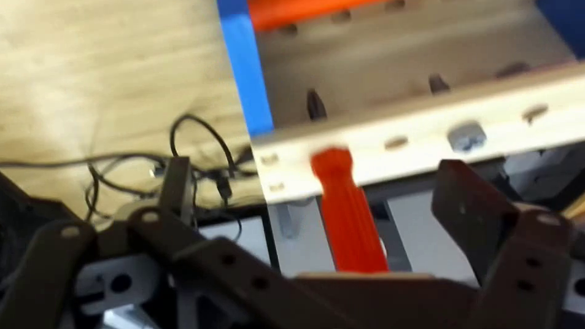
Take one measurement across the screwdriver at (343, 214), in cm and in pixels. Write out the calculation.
Physical size ≈ 2.6 cm
Opposite edges: (323, 221), (369, 206)
Size in pixels = sqrt((369 - 323)^2 + (221 - 206)^2) = 48 px
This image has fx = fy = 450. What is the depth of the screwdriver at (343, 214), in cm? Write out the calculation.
Distance = focal length * physical size / size in pixels = 450 * 2.6 / 48 = 24.4 cm
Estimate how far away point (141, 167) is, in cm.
50.2
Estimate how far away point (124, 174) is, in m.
0.510
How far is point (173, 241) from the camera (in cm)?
10.4
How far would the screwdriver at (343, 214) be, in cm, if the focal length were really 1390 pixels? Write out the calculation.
Distance = focal length * physical size / size in pixels = 1390 * 2.6 / 48 = 75.3 cm
